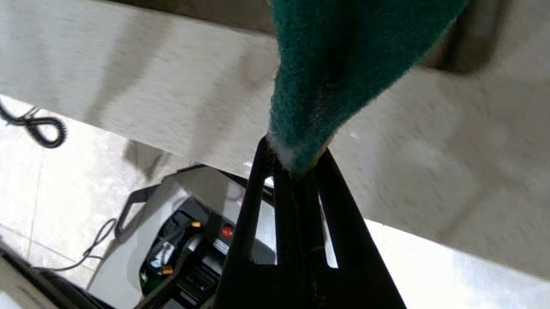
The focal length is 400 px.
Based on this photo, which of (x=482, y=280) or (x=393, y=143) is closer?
(x=393, y=143)

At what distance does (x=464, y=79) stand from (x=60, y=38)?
31.6 centimetres

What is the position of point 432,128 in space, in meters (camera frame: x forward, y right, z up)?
(0.252, 0.095, 0.016)

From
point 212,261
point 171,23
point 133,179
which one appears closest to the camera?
point 171,23

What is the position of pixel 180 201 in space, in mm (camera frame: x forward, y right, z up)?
(1010, -242, -119)

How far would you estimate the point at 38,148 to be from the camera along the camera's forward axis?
55.51 inches

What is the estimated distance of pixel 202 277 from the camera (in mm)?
964

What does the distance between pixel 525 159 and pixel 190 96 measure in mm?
223

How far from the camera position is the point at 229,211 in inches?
37.77

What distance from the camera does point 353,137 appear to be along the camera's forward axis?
268 mm

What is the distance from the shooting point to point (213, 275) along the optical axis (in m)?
0.972

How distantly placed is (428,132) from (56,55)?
1.007ft

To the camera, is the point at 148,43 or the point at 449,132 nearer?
the point at 449,132

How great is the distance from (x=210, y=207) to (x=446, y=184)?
0.765m

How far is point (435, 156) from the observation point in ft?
0.833

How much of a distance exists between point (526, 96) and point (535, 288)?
1.040 m

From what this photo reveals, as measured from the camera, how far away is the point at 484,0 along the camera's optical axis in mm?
241

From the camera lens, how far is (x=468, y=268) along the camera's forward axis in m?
1.098

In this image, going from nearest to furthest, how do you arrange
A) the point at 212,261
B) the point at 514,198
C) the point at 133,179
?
the point at 514,198 < the point at 212,261 < the point at 133,179

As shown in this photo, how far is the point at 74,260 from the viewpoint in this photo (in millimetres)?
1393

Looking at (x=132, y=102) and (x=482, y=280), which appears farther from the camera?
(x=482, y=280)

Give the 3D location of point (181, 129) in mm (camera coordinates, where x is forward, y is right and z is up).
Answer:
(310, -73, 19)

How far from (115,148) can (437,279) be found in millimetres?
1065
